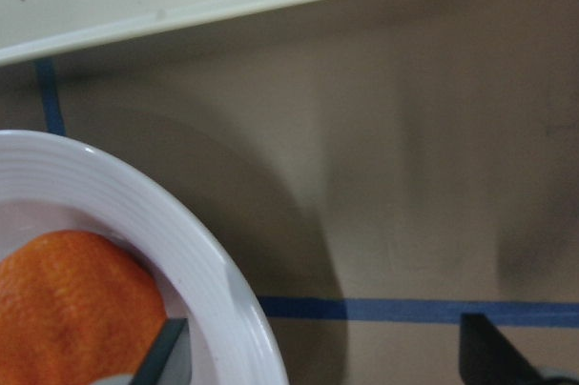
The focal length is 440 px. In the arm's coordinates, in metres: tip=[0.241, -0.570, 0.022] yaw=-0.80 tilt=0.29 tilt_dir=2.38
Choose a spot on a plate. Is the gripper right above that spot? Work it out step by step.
Plate: at (46, 182)
Going straight down, the gripper lands at: (334, 298)
Gap right in the image ≈ -0.110 m
Gap up in the image ≈ 0.050 m
Image right, in the arm's axes = (cos(yaw), sin(yaw)) = (cos(-0.80), sin(-0.80)) = (0.697, -0.717)
Image up, in the arm's axes = (-sin(yaw), cos(yaw)) = (0.717, 0.697)
Move = gap right × image right + gap up × image up = -0.110 × (0.697, -0.717) + 0.050 × (0.717, 0.697) = (-0.041, 0.114) m
Target = tip + move = (0.241, -0.570) + (-0.041, 0.114) = (0.200, -0.456) m
Length of the move = √((-0.041)² + 0.114²) = 0.121 m
Lined up (within 0.02 m)? 0.121 ≥ 0.02, so no
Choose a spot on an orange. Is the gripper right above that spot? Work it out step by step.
Orange: at (73, 315)
Going straight down, the gripper lands at: (334, 298)
Gap right in the image ≈ -0.084 m
Gap up in the image ≈ 0.006 m (as if seen from straight overhead; perspective puts the point's pixel below the landing spot)
Image right, in the arm's axes = (cos(yaw), sin(yaw)) = (cos(-0.80), sin(-0.80)) = (0.697, -0.717)
Image up, in the arm's axes = (-sin(yaw), cos(yaw)) = (0.717, 0.697)
Move = gap right × image right + gap up × image up = -0.084 × (0.697, -0.717) + 0.006 × (0.717, 0.697) = (-0.054, 0.064) m
Target = tip + move = (0.241, -0.570) + (-0.054, 0.064) = (0.187, -0.506) m
Length of the move = √((-0.054)² + 0.064²) = 0.084 m
Lined up (within 0.02 m)? 0.084 ≥ 0.02, so no
